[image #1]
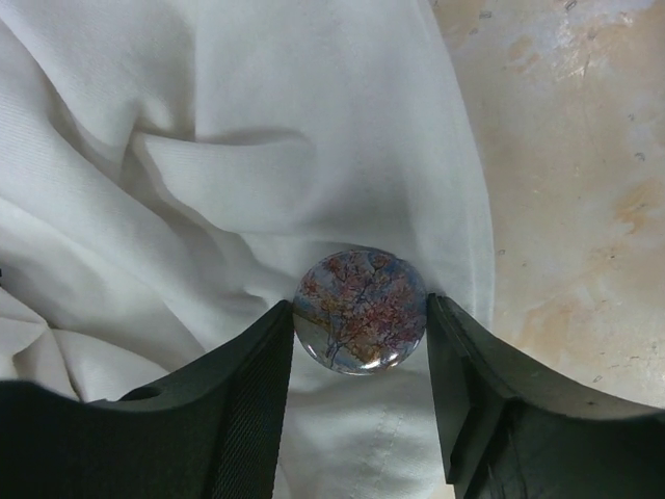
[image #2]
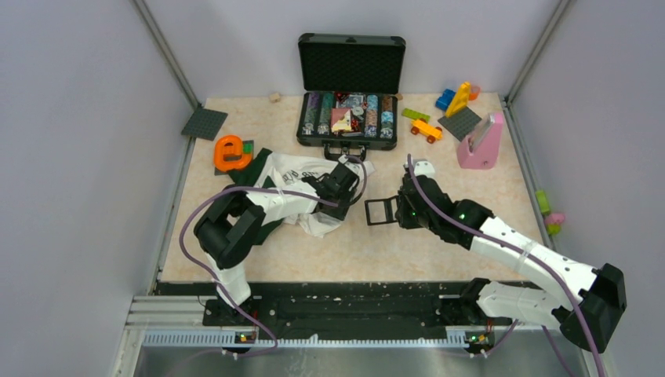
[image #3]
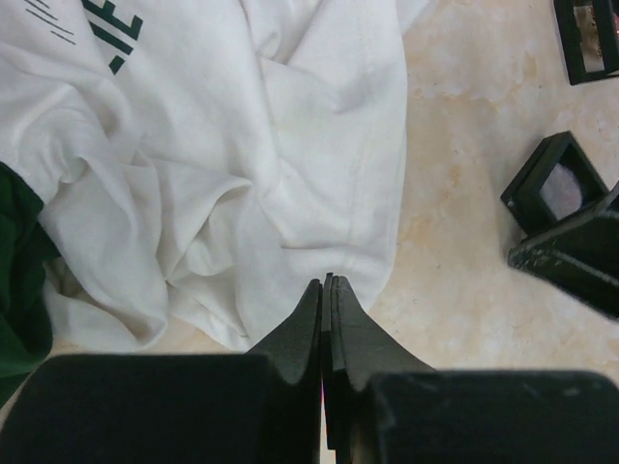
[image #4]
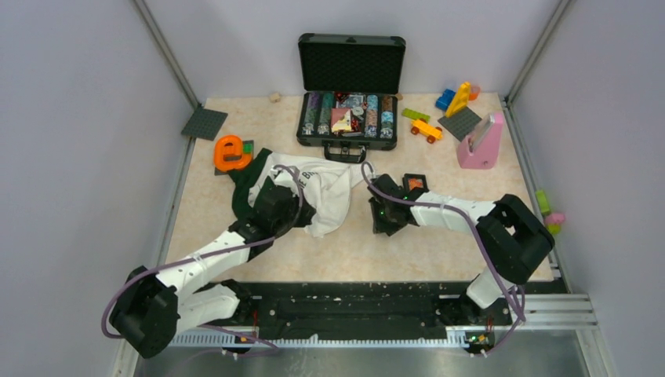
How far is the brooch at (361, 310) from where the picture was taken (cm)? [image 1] 14.0
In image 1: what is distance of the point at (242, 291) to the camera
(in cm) 14.7
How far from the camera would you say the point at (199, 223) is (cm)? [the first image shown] 14.2
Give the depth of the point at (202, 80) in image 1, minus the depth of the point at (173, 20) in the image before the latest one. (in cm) -7.1
